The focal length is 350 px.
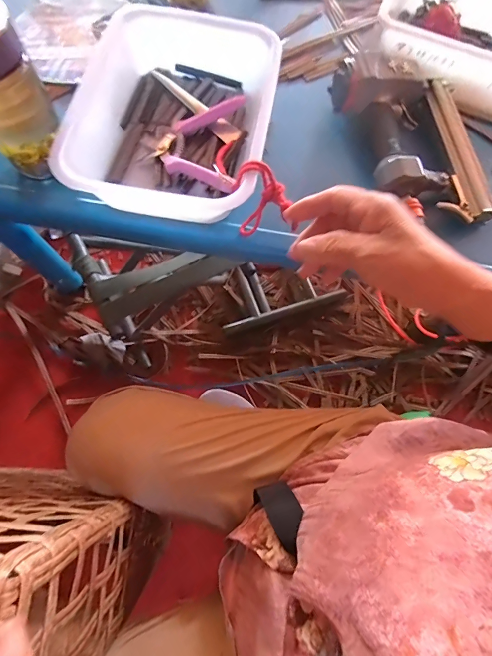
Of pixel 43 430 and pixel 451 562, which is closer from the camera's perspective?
pixel 451 562

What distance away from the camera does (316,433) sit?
16.34 inches

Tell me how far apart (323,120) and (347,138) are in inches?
1.91

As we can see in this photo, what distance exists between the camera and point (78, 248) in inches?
24.30

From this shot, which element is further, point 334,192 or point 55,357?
point 55,357

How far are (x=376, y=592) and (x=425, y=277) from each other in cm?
19.3

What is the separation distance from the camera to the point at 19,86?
1.108 feet

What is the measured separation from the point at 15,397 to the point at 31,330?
0.158 metres

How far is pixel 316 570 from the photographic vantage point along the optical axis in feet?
0.786

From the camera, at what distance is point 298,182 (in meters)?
0.529

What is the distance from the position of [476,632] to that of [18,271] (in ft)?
3.369

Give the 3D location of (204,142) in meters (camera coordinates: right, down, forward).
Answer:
(-0.053, -0.238, 0.451)

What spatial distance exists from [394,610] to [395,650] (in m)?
0.017

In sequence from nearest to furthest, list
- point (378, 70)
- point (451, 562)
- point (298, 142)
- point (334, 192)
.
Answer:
point (451, 562)
point (334, 192)
point (378, 70)
point (298, 142)

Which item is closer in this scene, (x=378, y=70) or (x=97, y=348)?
(x=378, y=70)

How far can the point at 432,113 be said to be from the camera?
46.0cm

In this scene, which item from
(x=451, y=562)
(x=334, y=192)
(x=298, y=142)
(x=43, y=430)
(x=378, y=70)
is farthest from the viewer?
(x=43, y=430)

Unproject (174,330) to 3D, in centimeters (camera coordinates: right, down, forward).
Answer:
(-17.2, 0.7, 85.0)

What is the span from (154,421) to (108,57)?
17.55 inches

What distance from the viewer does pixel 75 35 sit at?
0.495 meters

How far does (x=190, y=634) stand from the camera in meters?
0.374

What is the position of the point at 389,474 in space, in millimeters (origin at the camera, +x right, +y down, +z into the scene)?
(98, 100, 243)

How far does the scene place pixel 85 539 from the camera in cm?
27.8
